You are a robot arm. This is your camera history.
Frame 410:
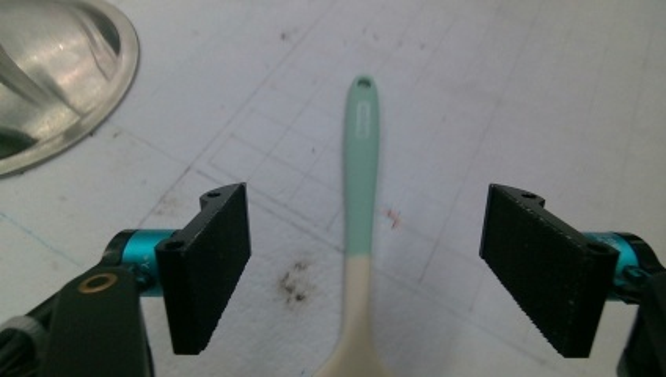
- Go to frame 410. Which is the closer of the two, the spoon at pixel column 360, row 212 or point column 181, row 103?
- The spoon at pixel column 360, row 212.
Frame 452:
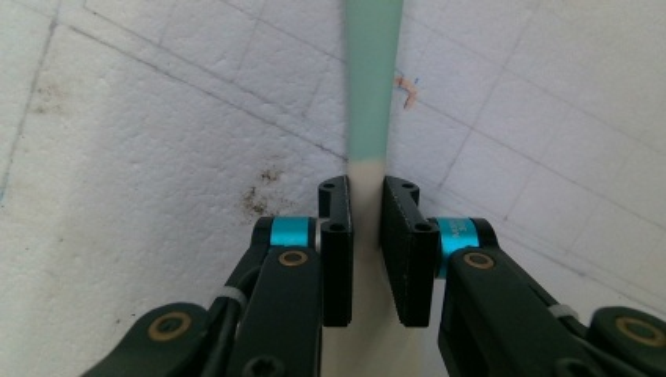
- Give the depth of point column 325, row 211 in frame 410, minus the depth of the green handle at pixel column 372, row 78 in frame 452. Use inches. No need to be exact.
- 3 inches.
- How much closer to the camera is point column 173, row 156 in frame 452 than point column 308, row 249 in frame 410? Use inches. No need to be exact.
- 2 inches.
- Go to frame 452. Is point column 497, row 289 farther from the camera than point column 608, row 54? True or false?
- False.
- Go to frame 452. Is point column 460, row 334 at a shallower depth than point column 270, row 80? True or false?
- True.
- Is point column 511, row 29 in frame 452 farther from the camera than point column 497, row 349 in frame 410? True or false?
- False.
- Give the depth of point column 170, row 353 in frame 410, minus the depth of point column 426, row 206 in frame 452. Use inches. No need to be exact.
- 1 inch.
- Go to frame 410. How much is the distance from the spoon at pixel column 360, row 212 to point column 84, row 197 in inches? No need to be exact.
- About 5 inches.
